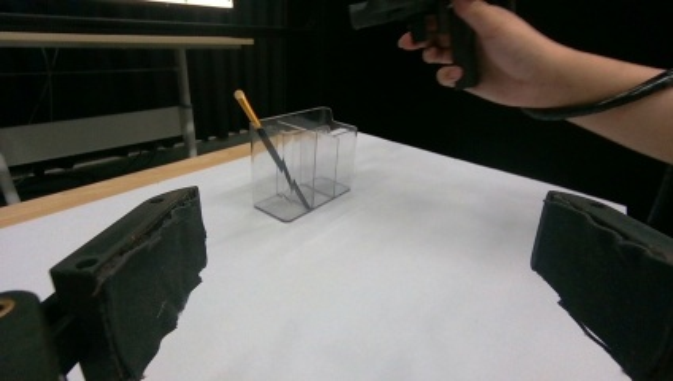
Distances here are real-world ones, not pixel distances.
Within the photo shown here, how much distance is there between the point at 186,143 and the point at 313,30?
2.955 ft

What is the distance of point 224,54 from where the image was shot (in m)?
2.404

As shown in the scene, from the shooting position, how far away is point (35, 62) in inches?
59.98

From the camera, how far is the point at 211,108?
97.08 inches

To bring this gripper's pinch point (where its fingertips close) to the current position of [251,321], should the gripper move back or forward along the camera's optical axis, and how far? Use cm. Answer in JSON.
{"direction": "forward", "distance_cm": 14.1}

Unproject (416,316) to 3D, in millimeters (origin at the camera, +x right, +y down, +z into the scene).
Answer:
(63, 99, 271)

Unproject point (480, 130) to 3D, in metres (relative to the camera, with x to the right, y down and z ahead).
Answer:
(0.469, -0.197, 1.125)

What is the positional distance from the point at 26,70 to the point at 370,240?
6.250 ft

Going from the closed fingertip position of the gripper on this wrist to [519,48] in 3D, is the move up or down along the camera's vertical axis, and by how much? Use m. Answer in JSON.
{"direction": "up", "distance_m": 0.136}

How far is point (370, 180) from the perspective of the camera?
1.675 ft

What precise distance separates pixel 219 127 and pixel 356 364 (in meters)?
2.570

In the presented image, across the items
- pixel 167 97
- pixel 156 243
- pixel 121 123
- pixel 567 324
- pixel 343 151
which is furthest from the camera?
pixel 167 97

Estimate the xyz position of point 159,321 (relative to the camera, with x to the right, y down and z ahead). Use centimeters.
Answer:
(-3.9, 2.9, 7.6)

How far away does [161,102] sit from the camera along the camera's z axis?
1.990 meters

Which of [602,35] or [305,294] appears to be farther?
[602,35]

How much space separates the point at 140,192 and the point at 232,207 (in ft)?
0.398

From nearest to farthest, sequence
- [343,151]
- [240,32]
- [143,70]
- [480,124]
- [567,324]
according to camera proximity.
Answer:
1. [567,324]
2. [343,151]
3. [480,124]
4. [240,32]
5. [143,70]

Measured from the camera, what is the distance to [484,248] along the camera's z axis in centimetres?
36.7

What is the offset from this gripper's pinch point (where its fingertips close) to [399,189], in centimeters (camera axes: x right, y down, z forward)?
(7.9, -0.9, 37.3)

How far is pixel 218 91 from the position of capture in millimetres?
2457

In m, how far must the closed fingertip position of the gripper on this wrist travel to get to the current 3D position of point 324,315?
0.177

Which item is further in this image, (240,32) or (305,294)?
(240,32)

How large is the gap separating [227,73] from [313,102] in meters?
1.177

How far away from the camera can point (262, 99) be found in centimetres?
275.5

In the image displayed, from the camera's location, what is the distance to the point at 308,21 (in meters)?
1.517

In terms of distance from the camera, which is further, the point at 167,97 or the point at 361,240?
the point at 167,97

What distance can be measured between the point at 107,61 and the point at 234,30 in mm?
912
